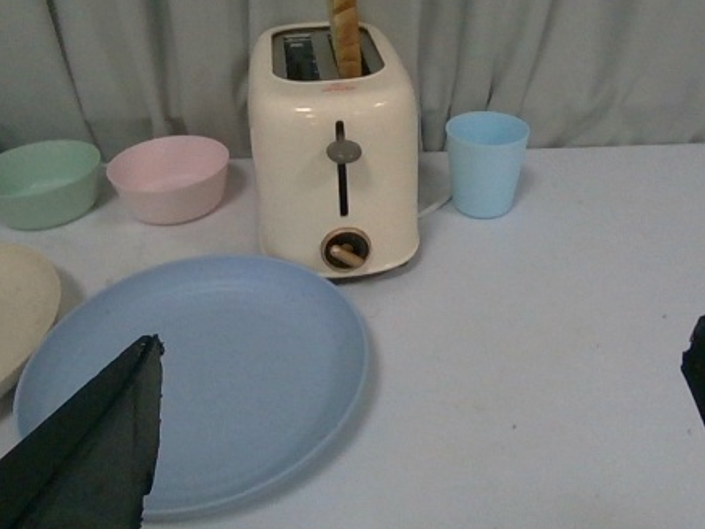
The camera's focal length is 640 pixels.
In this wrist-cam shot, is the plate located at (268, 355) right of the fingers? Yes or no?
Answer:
No
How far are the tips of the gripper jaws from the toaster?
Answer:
36.2 centimetres
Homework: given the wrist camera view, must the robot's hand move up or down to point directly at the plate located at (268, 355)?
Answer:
Down
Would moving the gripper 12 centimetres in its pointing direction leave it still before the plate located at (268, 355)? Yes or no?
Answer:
Yes
